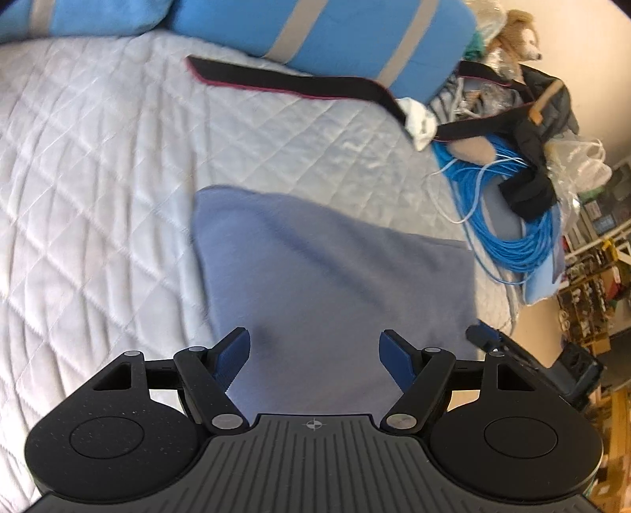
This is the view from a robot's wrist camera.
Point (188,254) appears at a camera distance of 0.218 m.
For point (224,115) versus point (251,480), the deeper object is point (224,115).
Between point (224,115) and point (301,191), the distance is 0.135 m.
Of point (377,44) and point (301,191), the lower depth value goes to point (301,191).
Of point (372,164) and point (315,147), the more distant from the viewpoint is point (372,164).
